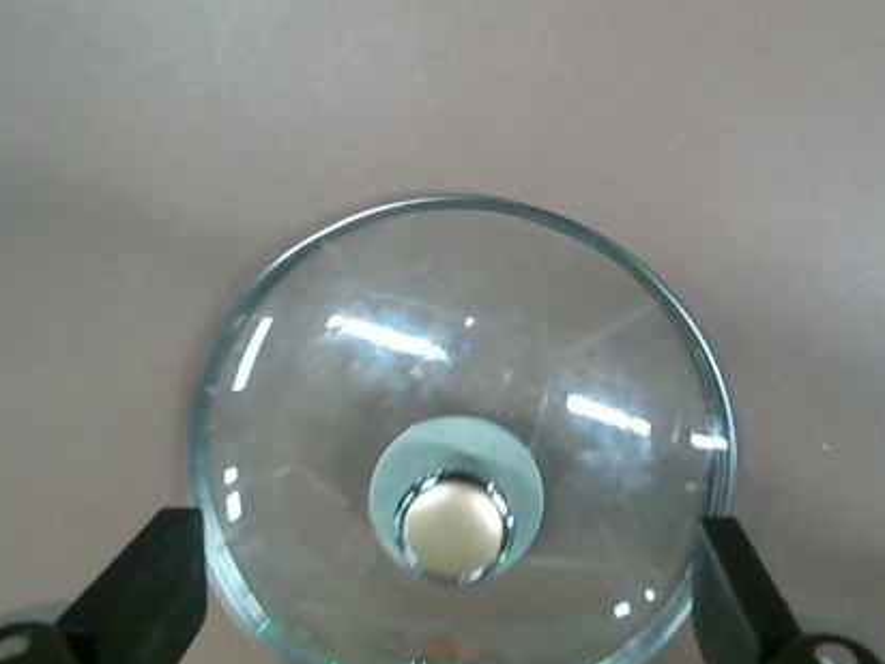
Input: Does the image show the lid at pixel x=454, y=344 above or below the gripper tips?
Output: The lid at pixel x=454, y=344 appears above the gripper tips in the image.
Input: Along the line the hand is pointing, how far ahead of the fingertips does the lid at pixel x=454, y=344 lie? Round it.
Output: About 20 centimetres, forward only.
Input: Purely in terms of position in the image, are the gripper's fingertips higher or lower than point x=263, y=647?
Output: The gripper's fingertips are higher in the image.
